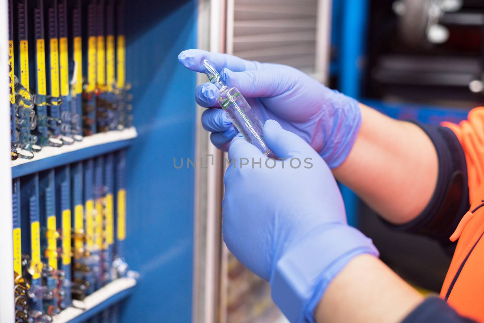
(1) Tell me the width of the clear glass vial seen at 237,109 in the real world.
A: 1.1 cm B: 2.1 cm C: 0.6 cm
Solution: B
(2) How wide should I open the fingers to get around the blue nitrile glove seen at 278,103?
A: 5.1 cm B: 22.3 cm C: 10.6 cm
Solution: C
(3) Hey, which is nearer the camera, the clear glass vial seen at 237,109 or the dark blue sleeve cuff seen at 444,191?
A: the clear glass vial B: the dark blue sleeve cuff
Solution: A
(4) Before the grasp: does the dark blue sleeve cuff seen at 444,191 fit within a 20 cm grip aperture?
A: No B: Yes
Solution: B
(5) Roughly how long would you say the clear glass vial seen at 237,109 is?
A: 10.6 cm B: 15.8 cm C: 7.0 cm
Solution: A
